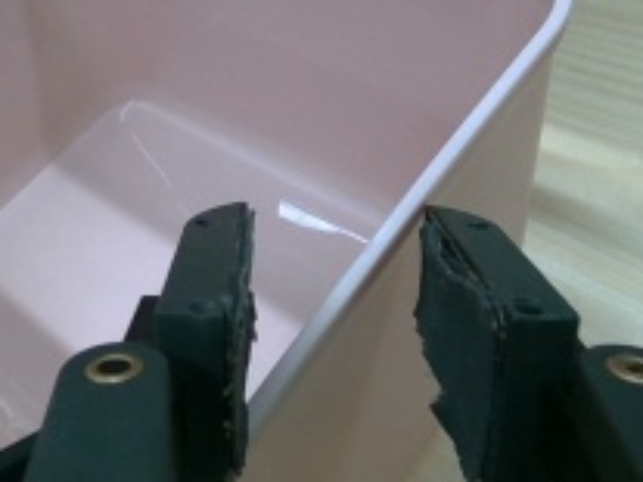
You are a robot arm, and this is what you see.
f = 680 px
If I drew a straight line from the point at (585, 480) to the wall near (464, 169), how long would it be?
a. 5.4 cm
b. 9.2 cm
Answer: a
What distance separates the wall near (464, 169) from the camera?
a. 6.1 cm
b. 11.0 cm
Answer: b
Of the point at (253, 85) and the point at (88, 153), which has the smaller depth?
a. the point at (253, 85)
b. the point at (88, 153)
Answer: a
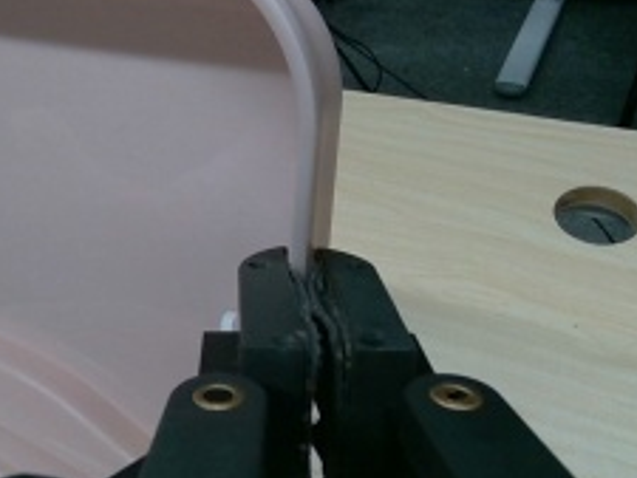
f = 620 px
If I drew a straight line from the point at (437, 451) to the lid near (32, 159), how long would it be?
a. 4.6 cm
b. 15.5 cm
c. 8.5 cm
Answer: b
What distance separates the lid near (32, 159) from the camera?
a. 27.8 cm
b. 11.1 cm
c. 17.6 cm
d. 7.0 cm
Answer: c
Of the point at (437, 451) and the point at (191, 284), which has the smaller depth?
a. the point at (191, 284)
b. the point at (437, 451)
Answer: b
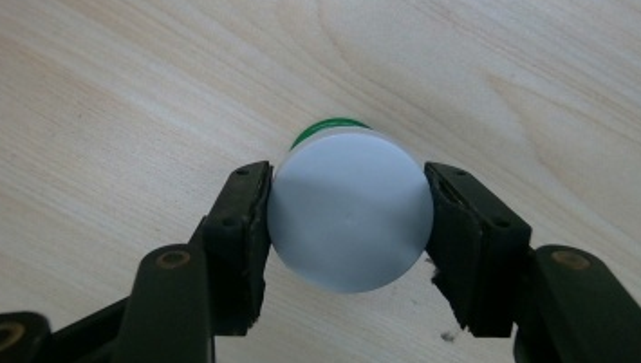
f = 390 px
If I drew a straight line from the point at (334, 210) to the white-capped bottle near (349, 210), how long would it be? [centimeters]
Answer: 0.3 cm
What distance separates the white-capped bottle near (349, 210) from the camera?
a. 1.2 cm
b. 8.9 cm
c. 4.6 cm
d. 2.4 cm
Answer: b
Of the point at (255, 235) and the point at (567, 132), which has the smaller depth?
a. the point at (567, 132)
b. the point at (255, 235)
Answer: b
